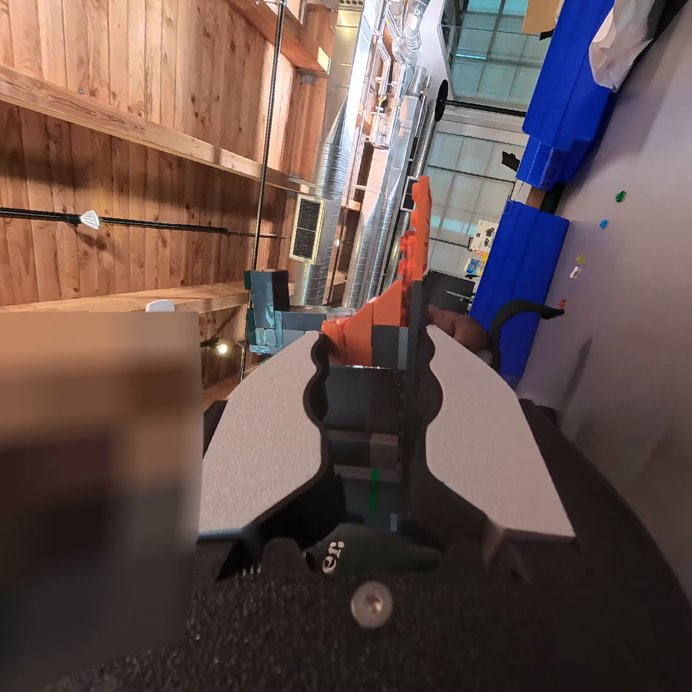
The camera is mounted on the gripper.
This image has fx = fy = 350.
Operator: What is the depth value of the point at (337, 55)?
Robot: 3.57 meters
Operator: From where this photo was taken, how far away is the point at (604, 548)?
Robot: 0.06 meters
Operator: Estimate depth: the point at (440, 9).
Robot: 4.54 meters
